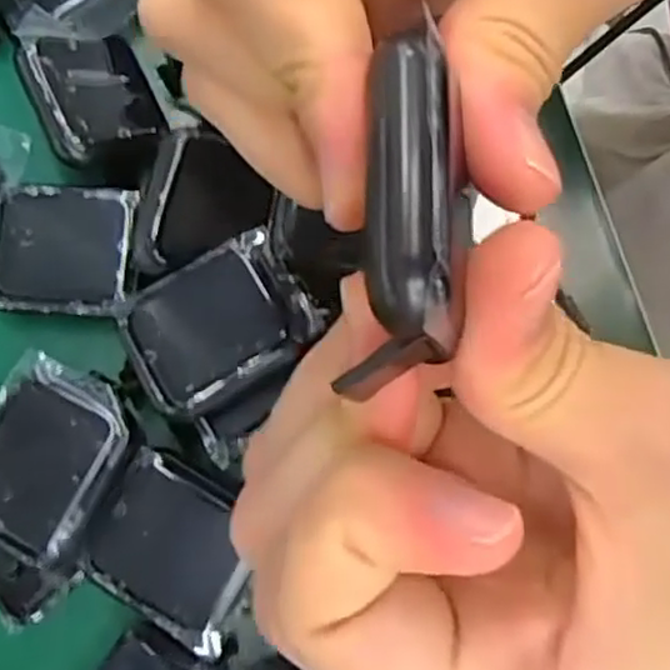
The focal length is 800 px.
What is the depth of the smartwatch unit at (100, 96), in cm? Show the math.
Edge pixels: (19, 46), (152, 158)
Real span ≈ 5.1 cm
Span in pixels = sqrt((152 - 19)^2 + (158 - 46)^2) = 174 px
Distance from the camera = focal length * real span / span in pixels = 800 * 5.1 / 174 = 23.4 cm
